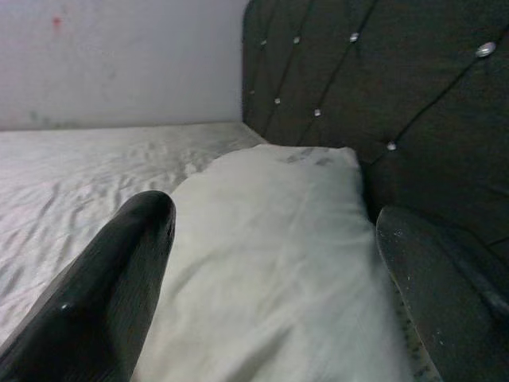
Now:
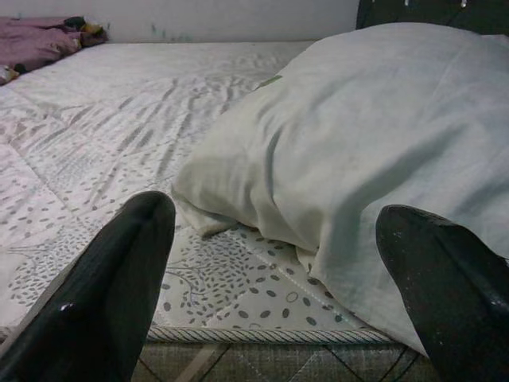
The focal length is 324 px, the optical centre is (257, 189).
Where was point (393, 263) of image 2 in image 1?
on the gripper
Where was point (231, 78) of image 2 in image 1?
[120, 177]
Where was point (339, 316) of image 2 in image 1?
out of view
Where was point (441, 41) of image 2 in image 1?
[284, 197]
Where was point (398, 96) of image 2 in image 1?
[242, 284]
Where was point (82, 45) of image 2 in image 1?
out of view
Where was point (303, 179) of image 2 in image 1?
out of view
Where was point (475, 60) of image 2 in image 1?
[308, 223]
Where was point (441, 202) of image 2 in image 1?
out of view
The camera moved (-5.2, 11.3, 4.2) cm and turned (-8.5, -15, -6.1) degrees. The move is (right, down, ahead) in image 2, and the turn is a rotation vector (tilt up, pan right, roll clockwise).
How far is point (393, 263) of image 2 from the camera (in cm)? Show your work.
Same point in image 1: it moves with the camera, so can't triangulate
Depth ~ 9.5 cm
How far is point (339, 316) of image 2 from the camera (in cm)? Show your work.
Same point in image 1: out of view, so can't triangulate
Depth ~ 25.8 cm
